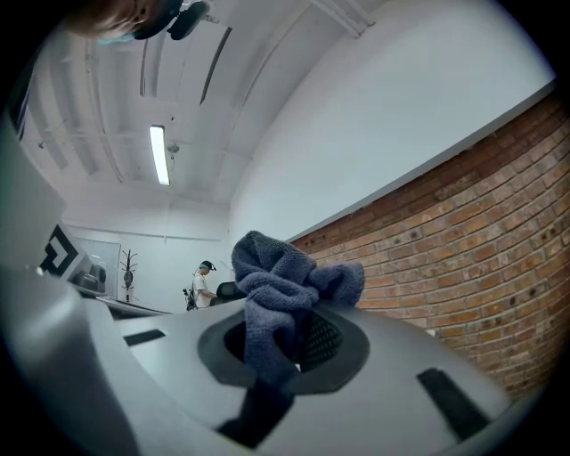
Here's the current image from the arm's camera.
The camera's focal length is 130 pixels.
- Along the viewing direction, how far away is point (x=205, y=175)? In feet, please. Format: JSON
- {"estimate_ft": 8}
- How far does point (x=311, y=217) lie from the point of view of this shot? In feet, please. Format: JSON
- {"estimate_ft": 3}
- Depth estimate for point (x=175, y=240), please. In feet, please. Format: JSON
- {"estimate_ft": 8}
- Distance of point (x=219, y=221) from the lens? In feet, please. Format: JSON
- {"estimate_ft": 11}
